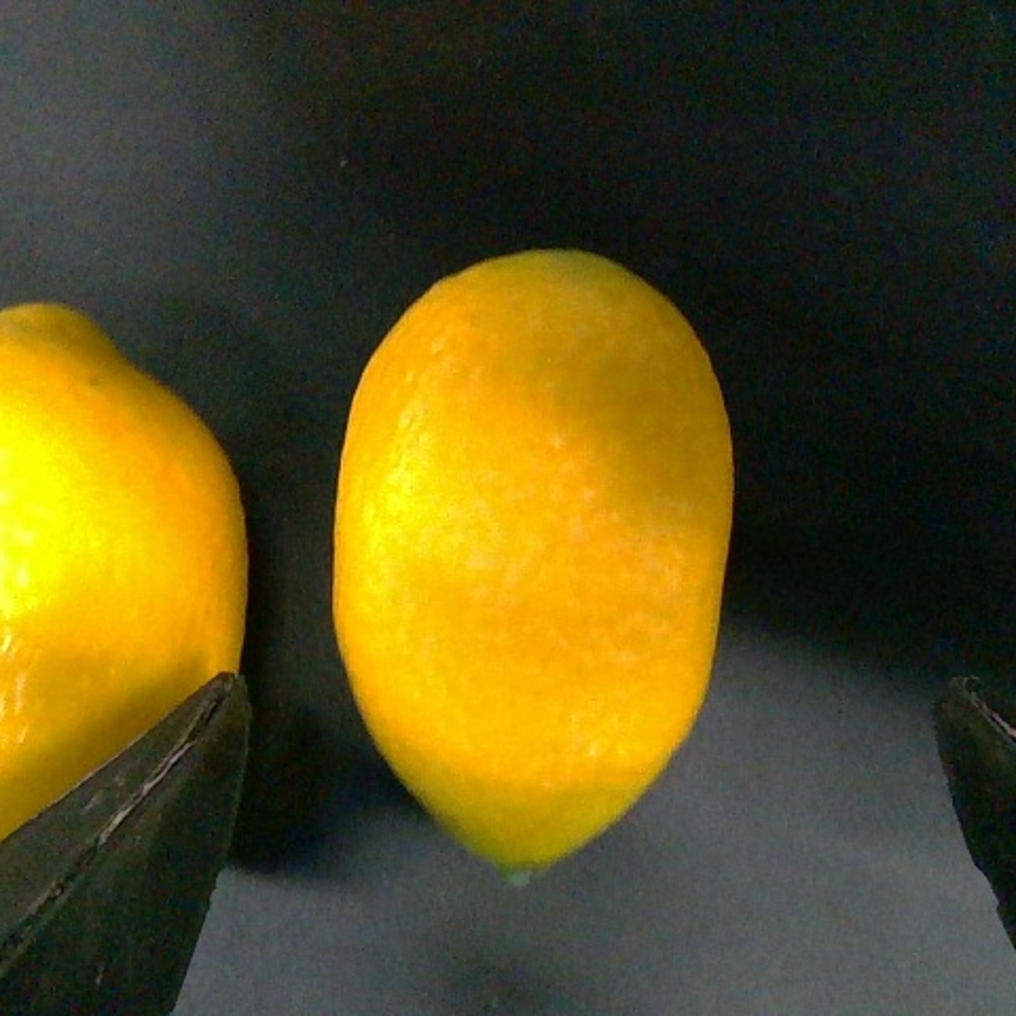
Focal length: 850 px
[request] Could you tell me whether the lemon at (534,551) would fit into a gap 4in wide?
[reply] yes
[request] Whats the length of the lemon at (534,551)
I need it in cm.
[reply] about 7.8cm
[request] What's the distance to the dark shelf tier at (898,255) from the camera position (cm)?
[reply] about 14.5cm
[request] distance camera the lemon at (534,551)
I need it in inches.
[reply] about 3.7in
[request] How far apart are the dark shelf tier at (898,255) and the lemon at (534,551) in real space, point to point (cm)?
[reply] about 9.6cm
